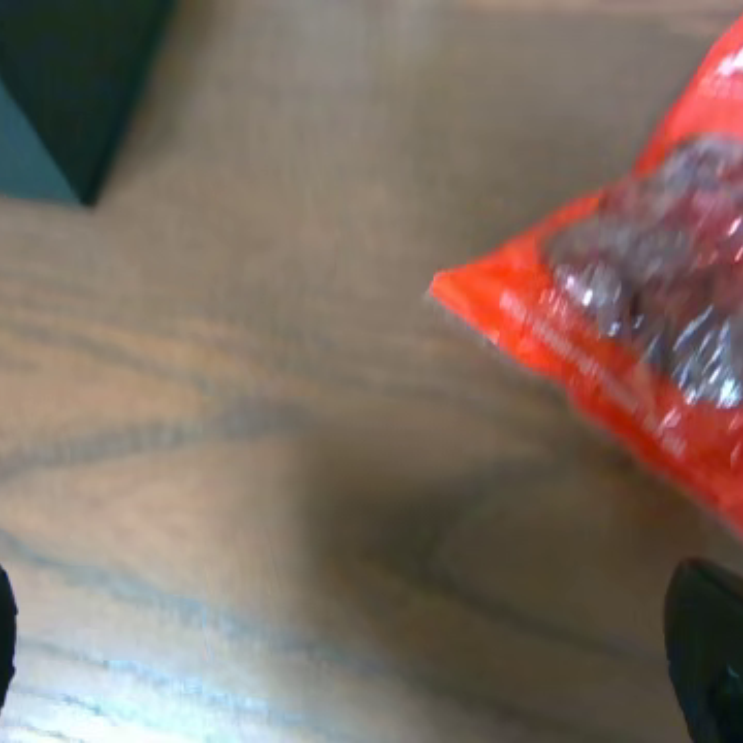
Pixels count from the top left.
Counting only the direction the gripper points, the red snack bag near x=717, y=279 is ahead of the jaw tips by 4.3 inches.
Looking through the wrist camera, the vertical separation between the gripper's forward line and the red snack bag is 0.7 inches up.
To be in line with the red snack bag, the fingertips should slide 4.2 inches to the right.
